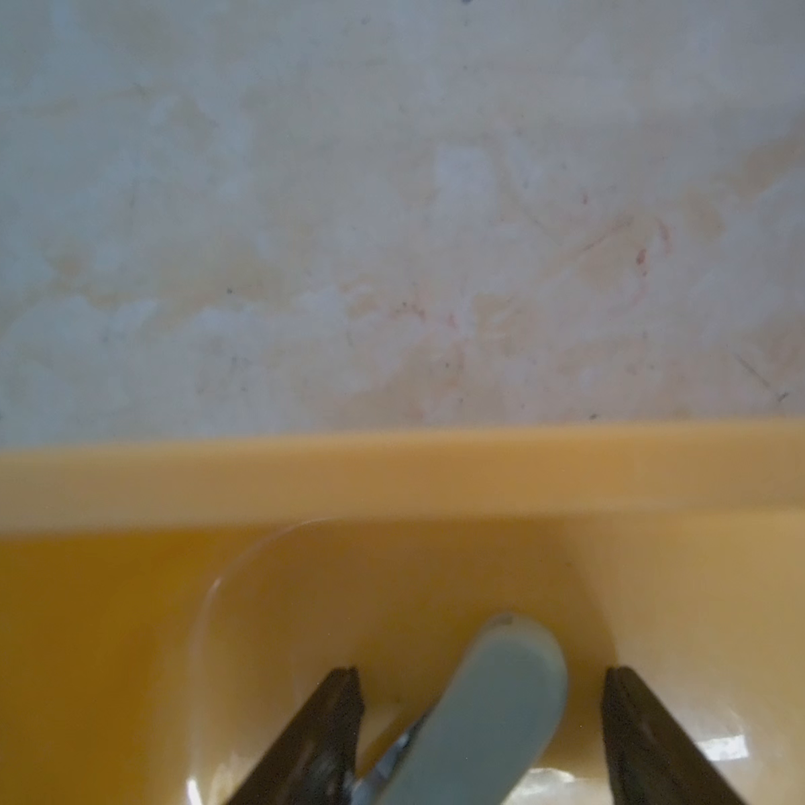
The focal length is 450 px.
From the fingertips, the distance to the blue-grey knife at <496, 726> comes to 0.016 metres.
